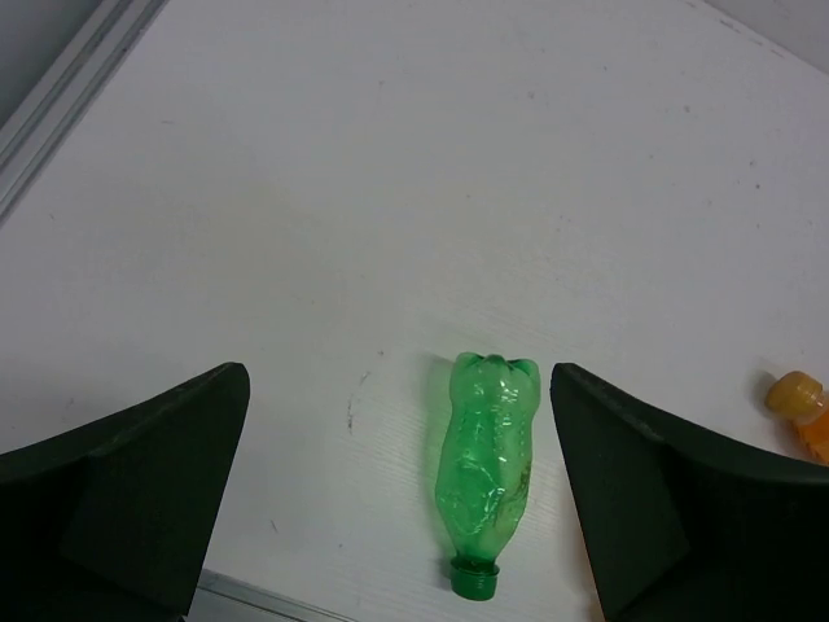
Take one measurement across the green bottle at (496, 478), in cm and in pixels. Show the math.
Real size: about 5.8 cm
Edges: (439, 471), (529, 483)
Size in the image = sqrt((529 - 439)^2 + (483 - 471)^2) = 91 px
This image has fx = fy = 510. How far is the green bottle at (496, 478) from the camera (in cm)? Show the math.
Distance from the camera = focal length * real size / size in the image = 510 * 5.8 / 91 = 32.5 cm
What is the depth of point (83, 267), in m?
0.325
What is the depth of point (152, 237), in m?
0.339
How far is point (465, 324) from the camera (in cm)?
37.7
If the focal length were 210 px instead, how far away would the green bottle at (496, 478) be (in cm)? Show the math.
Distance from the camera = focal length * real size / size in the image = 210 * 5.8 / 91 = 13.4 cm
